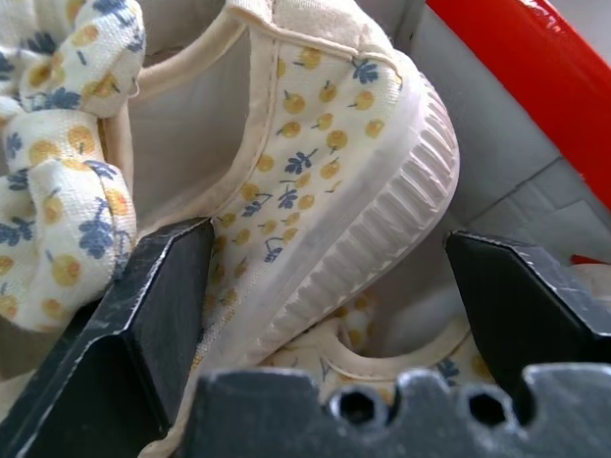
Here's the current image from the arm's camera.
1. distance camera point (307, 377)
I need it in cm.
5.4cm
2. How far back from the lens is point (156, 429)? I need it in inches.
2.7in
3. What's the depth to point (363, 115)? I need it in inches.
3.4in
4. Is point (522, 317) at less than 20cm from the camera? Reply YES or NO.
YES
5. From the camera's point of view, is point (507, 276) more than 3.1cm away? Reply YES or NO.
YES
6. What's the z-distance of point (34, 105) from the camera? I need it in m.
0.070m
